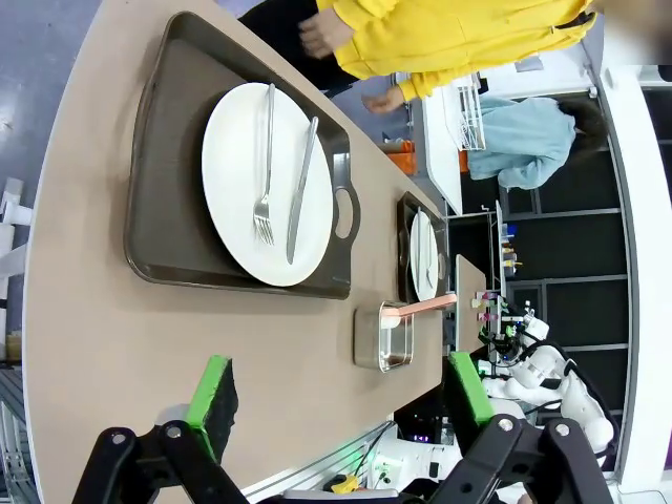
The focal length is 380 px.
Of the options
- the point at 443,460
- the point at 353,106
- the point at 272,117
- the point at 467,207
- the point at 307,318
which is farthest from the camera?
the point at 467,207

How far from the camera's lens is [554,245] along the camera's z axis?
4.16 metres

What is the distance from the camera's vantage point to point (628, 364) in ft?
10.66

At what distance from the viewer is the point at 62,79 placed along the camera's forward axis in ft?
3.23

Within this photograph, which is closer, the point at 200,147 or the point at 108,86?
the point at 108,86

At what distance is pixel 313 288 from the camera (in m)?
0.54

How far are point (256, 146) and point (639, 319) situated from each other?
426.7 centimetres

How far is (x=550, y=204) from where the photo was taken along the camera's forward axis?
4.25 m

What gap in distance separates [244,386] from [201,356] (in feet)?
0.25

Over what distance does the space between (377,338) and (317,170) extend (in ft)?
0.95

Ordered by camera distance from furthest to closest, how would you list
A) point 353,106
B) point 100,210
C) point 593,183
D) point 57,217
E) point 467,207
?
1. point 467,207
2. point 593,183
3. point 353,106
4. point 100,210
5. point 57,217

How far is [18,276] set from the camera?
840 millimetres

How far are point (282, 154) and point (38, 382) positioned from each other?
0.39 metres

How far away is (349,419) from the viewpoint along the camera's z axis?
0.63m

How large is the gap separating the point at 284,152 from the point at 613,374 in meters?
4.61

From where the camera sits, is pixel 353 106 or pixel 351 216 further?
pixel 353 106

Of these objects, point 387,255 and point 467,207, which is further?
point 467,207

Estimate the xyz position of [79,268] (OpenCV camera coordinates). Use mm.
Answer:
(-204, 8, 258)

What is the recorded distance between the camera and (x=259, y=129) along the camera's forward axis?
1.464 ft

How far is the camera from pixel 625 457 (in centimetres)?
291.7

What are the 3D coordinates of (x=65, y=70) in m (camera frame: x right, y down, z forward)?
(-0.952, -0.662, 0.992)

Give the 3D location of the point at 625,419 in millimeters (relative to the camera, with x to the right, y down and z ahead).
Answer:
(3327, 1849, 3166)

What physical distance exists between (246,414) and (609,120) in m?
4.77
